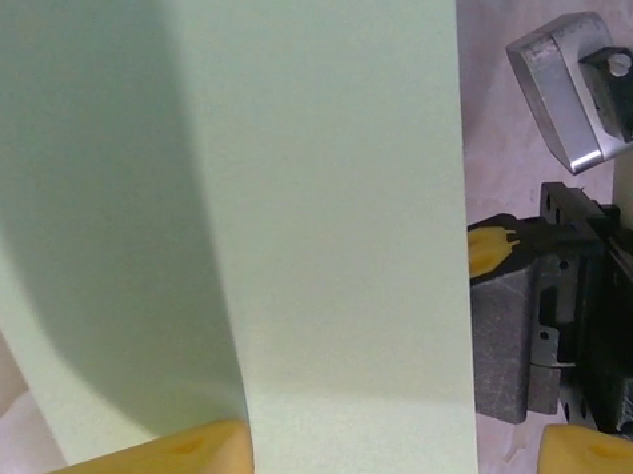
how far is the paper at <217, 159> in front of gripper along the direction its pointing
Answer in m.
0.008 meters
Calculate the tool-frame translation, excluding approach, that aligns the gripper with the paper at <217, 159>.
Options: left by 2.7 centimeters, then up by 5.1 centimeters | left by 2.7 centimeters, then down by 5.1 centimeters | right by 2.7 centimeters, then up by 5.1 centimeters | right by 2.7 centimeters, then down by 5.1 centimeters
left by 2.7 centimeters, then up by 5.1 centimeters
